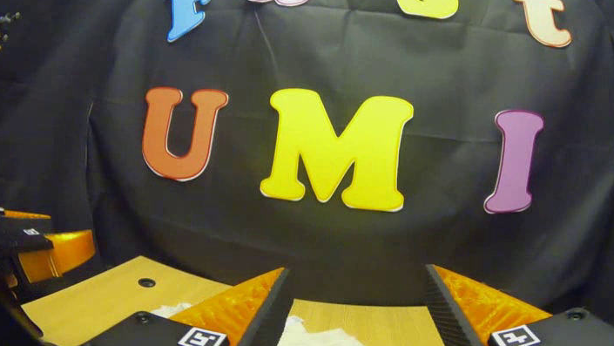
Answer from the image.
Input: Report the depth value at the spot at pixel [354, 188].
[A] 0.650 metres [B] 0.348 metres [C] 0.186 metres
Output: [A] 0.650 metres
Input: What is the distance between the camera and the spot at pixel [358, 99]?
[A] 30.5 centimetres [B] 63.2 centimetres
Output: [B] 63.2 centimetres
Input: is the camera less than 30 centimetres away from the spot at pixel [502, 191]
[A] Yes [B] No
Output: [B] No
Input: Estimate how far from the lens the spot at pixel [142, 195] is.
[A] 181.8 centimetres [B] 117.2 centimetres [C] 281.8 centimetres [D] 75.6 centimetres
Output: [D] 75.6 centimetres
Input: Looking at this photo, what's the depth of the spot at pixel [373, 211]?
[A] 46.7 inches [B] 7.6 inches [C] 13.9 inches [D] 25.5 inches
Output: [D] 25.5 inches
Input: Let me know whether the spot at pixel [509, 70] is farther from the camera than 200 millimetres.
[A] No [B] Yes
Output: [B] Yes
